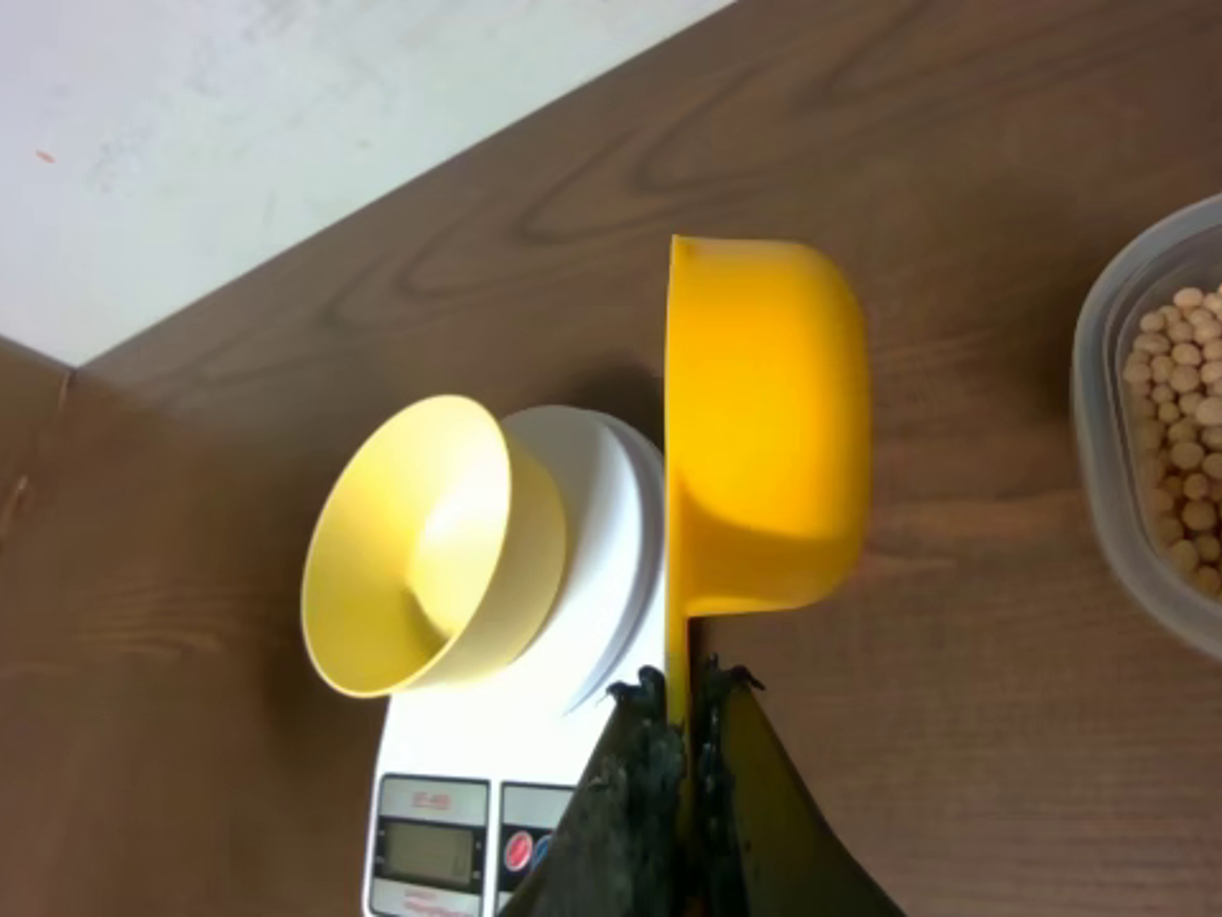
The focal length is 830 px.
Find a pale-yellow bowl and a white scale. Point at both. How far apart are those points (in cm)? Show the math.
Pale-yellow bowl: pixel (441, 536), depth ~ 36.5 cm
White scale: pixel (492, 739), depth ~ 33.0 cm
Difference across the image ~ 8.3 cm
Depth difference = 36.5 - 33.0 = 3.5 cm
Total distance = sqrt(difference across the image**2 + depth difference**2) = sqrt(8.3**2 + 3.5**2) = 9.0 cm
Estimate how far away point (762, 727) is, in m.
0.079
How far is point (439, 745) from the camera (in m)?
0.346
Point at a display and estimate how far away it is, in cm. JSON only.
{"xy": [428, 849], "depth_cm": 33.3}
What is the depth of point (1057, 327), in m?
0.289
